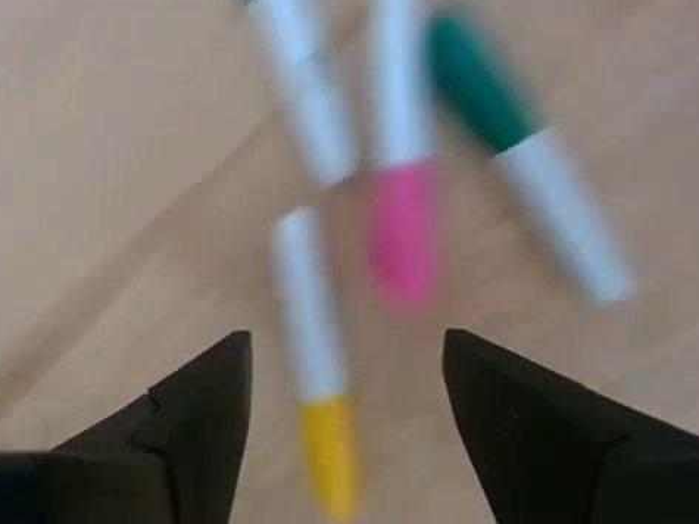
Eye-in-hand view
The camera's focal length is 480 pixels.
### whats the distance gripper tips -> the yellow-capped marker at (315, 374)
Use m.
0.025 metres

